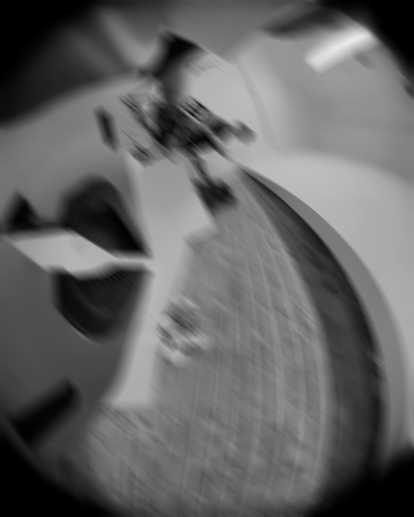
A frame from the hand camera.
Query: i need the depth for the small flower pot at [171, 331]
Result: ~299 mm
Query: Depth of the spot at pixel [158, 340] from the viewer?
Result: ~320 mm
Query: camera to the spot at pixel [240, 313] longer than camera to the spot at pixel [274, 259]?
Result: No
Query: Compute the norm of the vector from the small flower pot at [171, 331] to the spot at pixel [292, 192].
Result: ~855 mm
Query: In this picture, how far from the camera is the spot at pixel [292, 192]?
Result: ~556 mm
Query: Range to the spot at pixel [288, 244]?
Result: ~518 mm
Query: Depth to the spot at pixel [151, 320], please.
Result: ~355 mm
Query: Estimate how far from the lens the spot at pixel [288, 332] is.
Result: ~297 mm
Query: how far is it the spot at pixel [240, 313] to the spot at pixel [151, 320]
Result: ~301 mm
